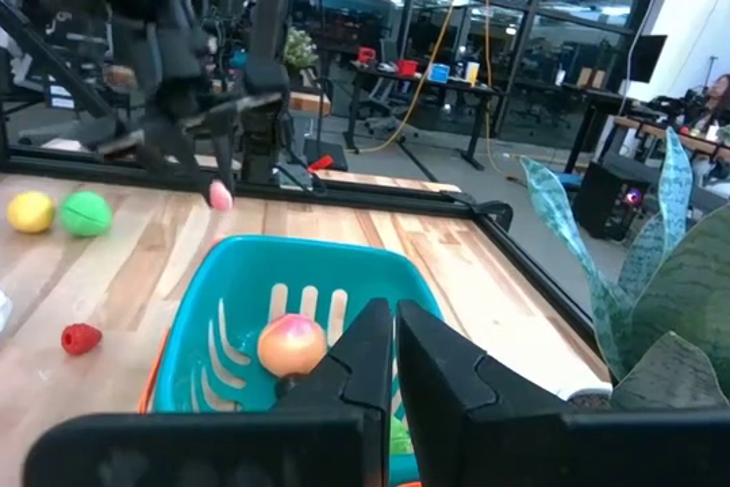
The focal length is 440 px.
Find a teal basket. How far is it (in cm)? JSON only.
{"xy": [265, 277], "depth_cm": 45.5}
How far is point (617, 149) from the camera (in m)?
3.65
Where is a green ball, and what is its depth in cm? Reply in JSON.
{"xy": [85, 210], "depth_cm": 57.8}
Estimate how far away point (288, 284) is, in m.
0.46
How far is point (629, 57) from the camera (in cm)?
356.8
